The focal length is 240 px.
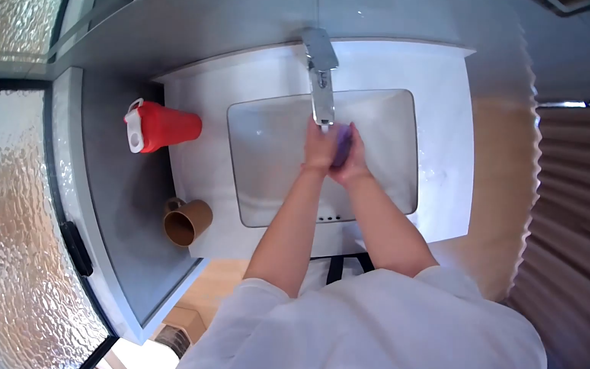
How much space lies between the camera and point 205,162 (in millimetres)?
545

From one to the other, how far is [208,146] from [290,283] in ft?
1.189

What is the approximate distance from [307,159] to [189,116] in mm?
276

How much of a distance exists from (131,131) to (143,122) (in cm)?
3.0

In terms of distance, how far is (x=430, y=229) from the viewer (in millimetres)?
526

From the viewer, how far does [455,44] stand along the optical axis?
0.380 m

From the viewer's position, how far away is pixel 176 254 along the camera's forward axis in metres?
0.636

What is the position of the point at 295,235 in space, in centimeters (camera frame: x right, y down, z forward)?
(0.2, 9.1, 41.9)

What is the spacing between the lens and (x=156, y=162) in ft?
1.747

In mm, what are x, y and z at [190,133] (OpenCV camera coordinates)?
(-240, -116, 493)

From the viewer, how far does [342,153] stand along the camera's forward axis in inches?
19.58

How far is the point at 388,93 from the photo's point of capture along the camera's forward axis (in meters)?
0.500

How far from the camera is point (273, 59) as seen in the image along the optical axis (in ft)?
1.574

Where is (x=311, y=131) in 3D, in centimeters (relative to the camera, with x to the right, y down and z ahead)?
(3.2, -10.6, 45.7)

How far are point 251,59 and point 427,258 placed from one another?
0.550 meters

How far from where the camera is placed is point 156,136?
365 mm

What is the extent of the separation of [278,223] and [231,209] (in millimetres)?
206

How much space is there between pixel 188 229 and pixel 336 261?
1.142 feet
